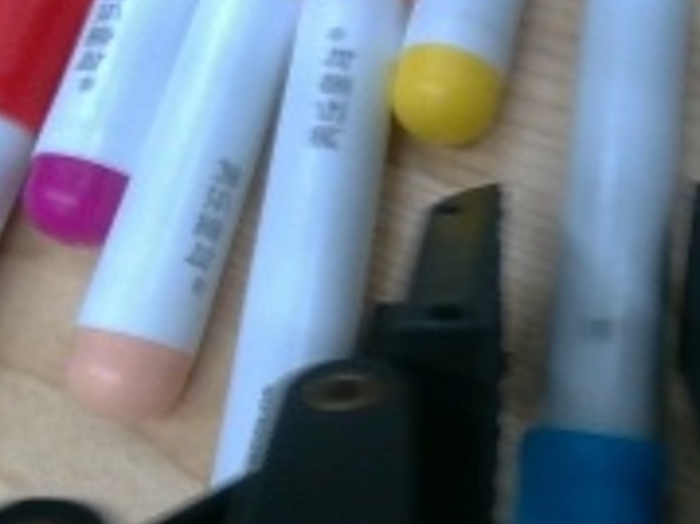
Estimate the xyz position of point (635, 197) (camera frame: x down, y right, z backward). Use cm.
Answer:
(-0.7, 3.1, -8.9)

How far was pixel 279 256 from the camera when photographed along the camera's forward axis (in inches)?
4.31

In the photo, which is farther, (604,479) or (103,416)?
(103,416)

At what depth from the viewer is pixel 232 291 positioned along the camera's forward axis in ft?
0.409

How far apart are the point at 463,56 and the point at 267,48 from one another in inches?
1.13

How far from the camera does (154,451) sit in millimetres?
121

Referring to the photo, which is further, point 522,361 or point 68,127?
point 68,127

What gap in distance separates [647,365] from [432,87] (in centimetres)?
4.8

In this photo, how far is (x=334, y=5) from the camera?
11.9 centimetres

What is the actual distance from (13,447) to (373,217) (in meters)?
0.058

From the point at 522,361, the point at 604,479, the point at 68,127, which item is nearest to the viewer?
the point at 604,479

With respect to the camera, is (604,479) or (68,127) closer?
(604,479)

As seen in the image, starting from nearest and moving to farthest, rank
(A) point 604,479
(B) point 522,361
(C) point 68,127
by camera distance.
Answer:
(A) point 604,479 < (B) point 522,361 < (C) point 68,127

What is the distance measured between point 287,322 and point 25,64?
0.188 feet

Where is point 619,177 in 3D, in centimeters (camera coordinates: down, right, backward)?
(-0.9, 3.0, -9.0)

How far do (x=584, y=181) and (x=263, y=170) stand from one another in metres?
0.052

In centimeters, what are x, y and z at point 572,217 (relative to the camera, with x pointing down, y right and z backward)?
(-0.5, 2.5, -9.2)

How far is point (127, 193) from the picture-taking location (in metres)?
0.120

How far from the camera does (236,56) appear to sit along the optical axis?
122mm

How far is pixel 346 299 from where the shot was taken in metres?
0.108

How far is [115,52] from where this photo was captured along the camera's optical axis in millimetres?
124

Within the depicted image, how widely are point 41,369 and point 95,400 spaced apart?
0.018 metres

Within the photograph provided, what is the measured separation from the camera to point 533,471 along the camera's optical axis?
83 millimetres
